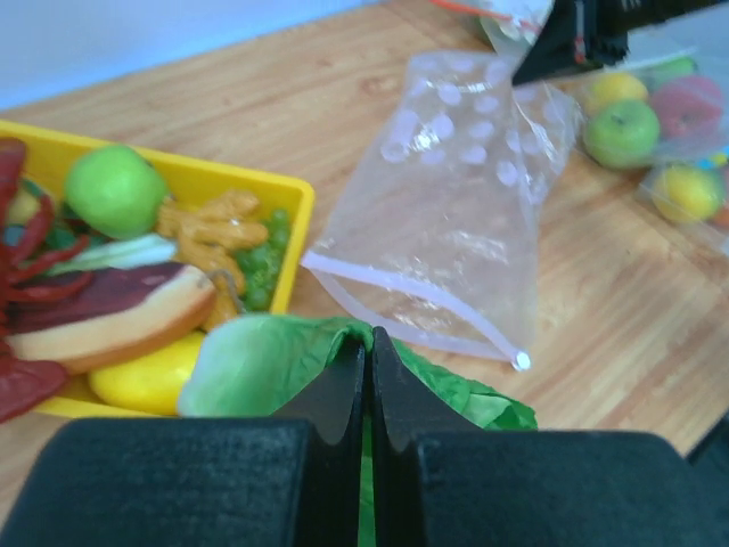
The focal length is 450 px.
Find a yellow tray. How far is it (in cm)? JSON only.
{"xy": [196, 181], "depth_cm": 43.3}
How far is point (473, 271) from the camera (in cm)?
44.2
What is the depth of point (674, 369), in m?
0.458
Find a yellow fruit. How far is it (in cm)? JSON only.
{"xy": [611, 88], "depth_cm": 56.6}
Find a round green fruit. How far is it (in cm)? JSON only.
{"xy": [115, 188], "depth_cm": 36.4}
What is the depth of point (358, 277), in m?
0.361
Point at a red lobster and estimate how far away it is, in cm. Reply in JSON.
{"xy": [29, 382], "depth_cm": 28.8}
